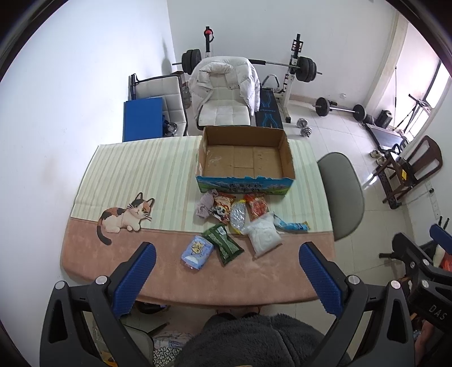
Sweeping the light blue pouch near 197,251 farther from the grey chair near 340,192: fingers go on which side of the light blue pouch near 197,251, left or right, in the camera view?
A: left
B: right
B
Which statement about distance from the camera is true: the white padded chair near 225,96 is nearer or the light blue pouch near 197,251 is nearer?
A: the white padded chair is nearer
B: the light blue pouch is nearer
B
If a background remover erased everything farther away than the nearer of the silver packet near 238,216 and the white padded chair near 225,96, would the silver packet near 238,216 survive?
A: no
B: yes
B
